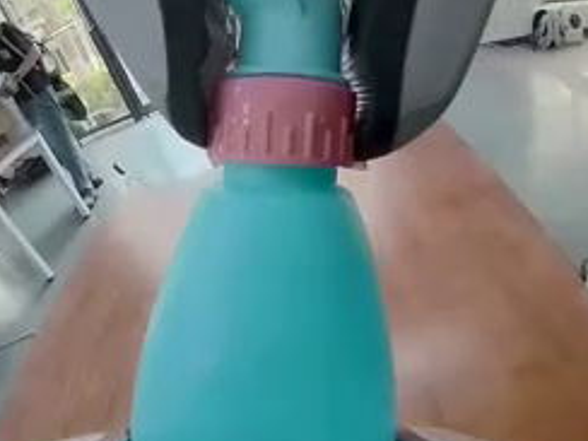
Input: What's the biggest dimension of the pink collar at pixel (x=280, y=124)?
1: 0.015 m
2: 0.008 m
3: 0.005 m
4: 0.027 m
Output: 4
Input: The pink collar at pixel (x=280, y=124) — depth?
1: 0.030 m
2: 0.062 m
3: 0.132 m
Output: 2
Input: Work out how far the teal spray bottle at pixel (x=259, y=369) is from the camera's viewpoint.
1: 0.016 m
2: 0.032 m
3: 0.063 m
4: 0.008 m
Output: 3
